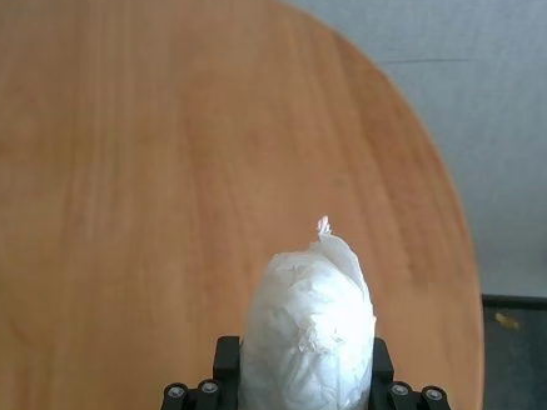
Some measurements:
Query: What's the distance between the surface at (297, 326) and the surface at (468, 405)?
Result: about 13.6 centimeters
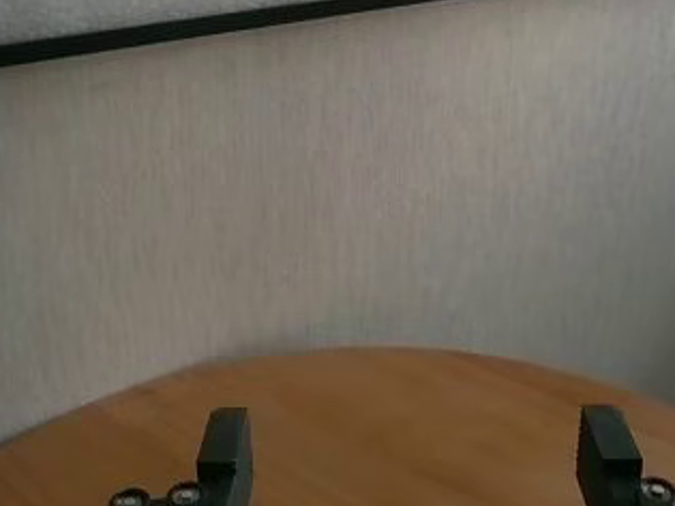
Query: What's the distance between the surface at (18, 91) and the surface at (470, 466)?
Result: about 33.7 centimeters
